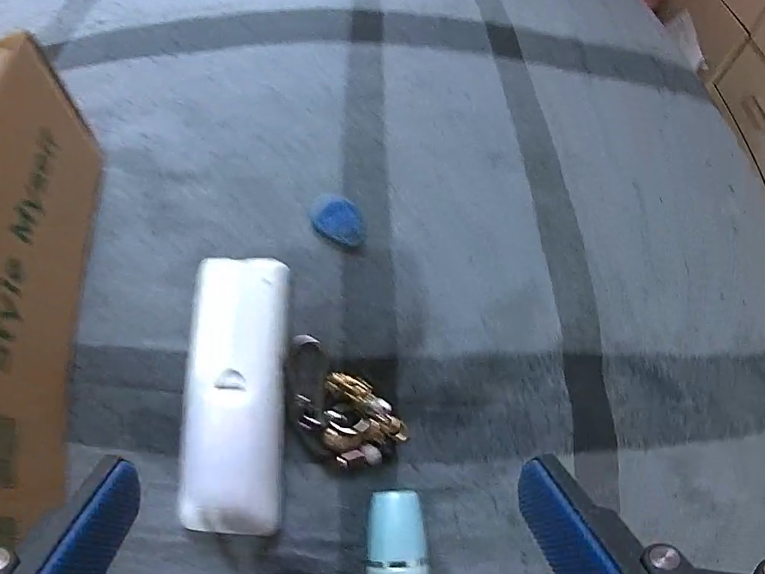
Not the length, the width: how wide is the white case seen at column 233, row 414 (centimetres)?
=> 5 centimeters.
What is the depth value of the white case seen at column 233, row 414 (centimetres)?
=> 20 centimeters.
